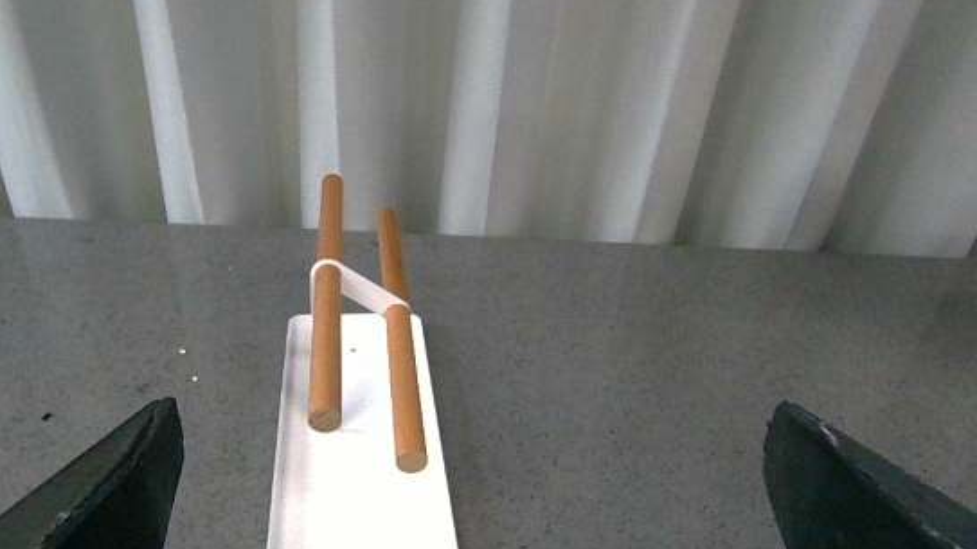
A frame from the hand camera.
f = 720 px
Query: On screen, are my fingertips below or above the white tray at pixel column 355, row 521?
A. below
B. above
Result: B.
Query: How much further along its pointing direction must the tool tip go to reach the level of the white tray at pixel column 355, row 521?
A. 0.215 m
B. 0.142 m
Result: A.
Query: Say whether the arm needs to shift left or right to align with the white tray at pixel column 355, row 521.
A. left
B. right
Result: A.
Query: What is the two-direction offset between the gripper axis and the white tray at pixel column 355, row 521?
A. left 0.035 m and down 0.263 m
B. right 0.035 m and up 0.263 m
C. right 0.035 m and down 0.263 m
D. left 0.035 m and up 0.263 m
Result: A.
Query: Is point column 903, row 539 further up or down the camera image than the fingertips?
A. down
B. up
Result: A.
